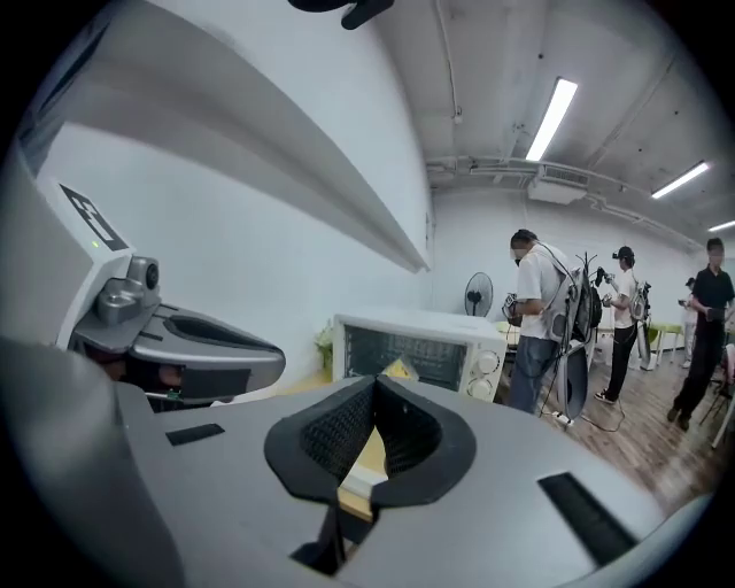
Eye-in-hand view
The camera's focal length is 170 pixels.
Find an oven and give the pixel.
column 416, row 354

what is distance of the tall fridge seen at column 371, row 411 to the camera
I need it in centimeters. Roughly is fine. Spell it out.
No tall fridge in this image.

I'm wondering how far the surface at column 503, row 227 is from the surface at column 512, row 226. I need it in centimeters. Roughly is fine. Spell it out.
Eighteen centimetres.

